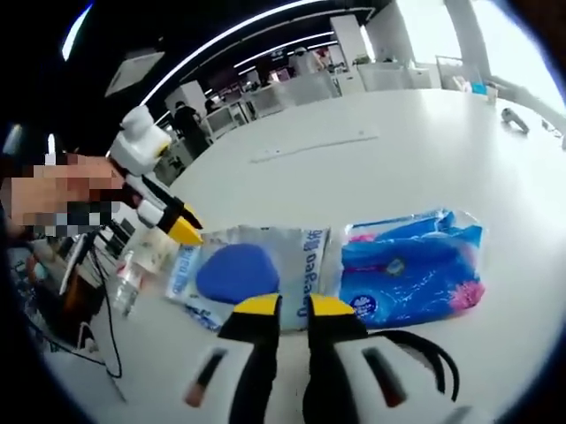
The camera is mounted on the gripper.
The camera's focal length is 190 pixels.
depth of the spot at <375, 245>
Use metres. around 0.123 metres
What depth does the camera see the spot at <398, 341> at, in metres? around 0.094 metres
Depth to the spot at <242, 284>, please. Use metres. around 0.176 metres
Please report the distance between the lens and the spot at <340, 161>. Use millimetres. around 306 millimetres
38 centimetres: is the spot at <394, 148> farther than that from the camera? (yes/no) no
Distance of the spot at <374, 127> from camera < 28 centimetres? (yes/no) no
